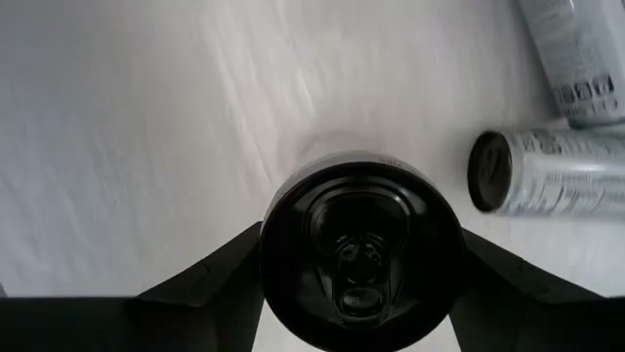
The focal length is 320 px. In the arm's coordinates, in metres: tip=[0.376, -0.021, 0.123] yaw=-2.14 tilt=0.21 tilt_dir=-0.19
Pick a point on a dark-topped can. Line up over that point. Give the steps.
Dark-topped can: pixel (359, 256)
Spot straight below the gripper: (344, 234)
Gap right in the picture ≈ 0.004 m
Gap up in the picture ≈ 0.004 m
Picture right, in the arm's axes = (cos(yaw), sin(yaw)) = (cos(-2.14), sin(-2.14)) = (-0.539, -0.842)
Picture up, in the arm's axes = (-sin(yaw), cos(yaw)) = (0.842, -0.539)
Move = gap right * picture right + gap up * picture up = 0.004 * (-0.539, -0.842) + 0.004 * (0.842, -0.539) = (0.001, -0.006) m
Goal = tip + move = (0.376, -0.021) + (0.001, -0.006) = (0.377, -0.027) m
Length of the move = sqrt(0.001^2 + (-0.006)^2) = 0.006 m
Lined up to begin with (within 0.02 m)? 0.006 < 0.02, so yes
